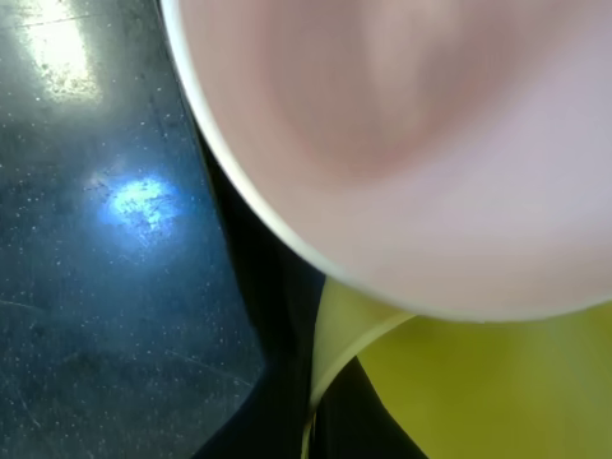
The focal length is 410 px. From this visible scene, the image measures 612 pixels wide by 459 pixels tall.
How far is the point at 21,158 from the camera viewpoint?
126mm

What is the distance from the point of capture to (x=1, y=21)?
11.4 cm

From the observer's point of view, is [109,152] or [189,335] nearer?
[109,152]

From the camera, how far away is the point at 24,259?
0.14 meters

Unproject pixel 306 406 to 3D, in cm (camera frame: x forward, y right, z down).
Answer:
(7.0, 0.0, 3.0)

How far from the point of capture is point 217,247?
0.484ft

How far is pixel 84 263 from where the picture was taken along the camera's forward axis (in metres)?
0.14

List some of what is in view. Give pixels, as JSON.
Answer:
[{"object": "pale cup", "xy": [429, 140]}]

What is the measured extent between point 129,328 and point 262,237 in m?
0.06

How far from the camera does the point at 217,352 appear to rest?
0.17m

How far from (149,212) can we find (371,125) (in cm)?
7.8

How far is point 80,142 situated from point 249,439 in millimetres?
109

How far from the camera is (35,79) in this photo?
0.12 m

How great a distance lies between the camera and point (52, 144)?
12.6 centimetres

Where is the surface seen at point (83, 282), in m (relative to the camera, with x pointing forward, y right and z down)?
(0.144, -0.079, 0.019)

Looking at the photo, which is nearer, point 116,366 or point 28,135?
point 28,135

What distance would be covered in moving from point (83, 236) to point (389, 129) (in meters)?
0.11
